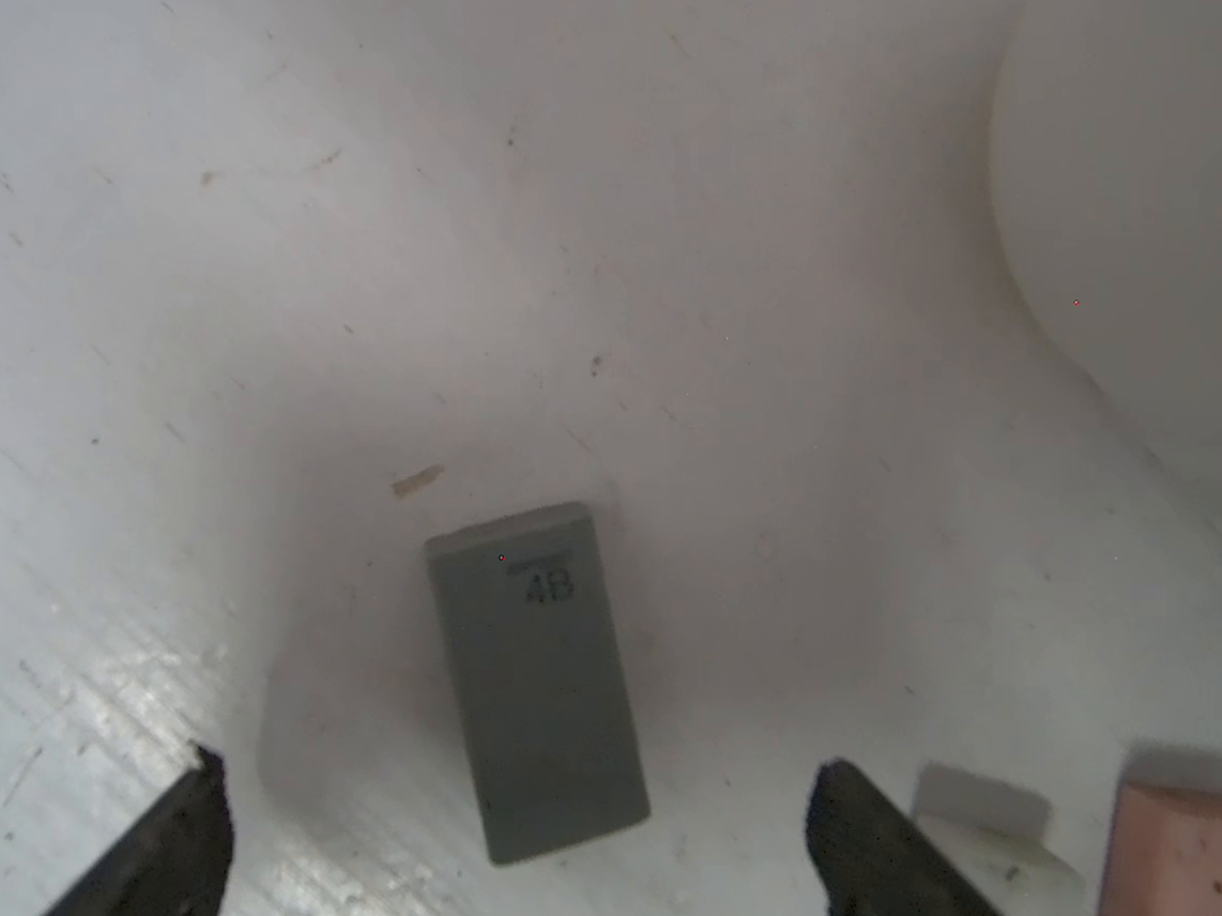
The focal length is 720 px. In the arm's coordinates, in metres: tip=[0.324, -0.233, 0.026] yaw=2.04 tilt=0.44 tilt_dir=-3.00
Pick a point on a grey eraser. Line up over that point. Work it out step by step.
Grey eraser: pixel (517, 579)
Spot straight below the gripper: (501, 762)
Error right in the picture ≈ 0.002 m
Error up in the picture ≈ 0.025 m
Picture right, in the arm's axes = (cos(yaw), sin(yaw)) = (cos(2.04), sin(2.04)) = (-0.452, 0.892)
Picture up, in the arm's axes = (-sin(yaw), cos(yaw)) = (-0.892, -0.452)
Move = error right × picture right + error up × picture up = 0.002 × (-0.452, 0.892) + 0.025 × (-0.892, -0.452) = (-0.023, -0.010) m
Goal = tip + move = (0.324, -0.233) + (-0.023, -0.010) = (0.301, -0.243) m
Distance to move = √((-0.023)² + (-0.010)²) = 0.025 m
Lined up to begin with (within 0.02 m)? 0.025 ≥ 0.02, so no
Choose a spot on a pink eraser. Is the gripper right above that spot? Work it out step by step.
Pink eraser: pixel (1202, 860)
Spot straight below the gripper: (501, 762)
Error right in the picture ≈ 0.112 m
Error up in the picture ≈ -0.022 m
Picture right, in the arm's axes = (cos(yaw), sin(yaw)) = (cos(2.04), sin(2.04)) = (-0.452, 0.892)
Picture up, in the arm's axes = (-sin(yaw), cos(yaw)) = (-0.892, -0.452)
Move = error right × picture right + error up × picture up = 0.112 × (-0.452, 0.892) + (-0.022) × (-0.892, -0.452) = (-0.031, 0.110) m
Goal = tip + move = (0.324, -0.233) + (-0.031, 0.110) = (0.293, -0.123) m
Distance to move = √((-0.031)² + 0.110²) = 0.114 m
Lined up (within 0.02 m)? 0.114 ≥ 0.02, so no
